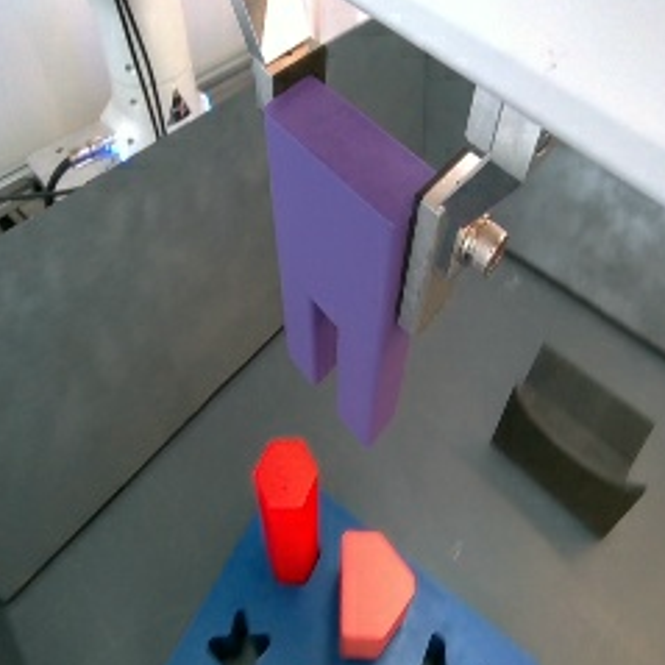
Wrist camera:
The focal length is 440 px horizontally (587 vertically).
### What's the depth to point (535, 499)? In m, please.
0.438 meters

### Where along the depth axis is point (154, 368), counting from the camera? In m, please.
0.450 meters

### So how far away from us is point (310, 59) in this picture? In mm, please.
141 millimeters

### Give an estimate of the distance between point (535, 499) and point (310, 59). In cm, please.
41.2 centimeters

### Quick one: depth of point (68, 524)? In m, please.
0.400 meters

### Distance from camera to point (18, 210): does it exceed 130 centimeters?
no

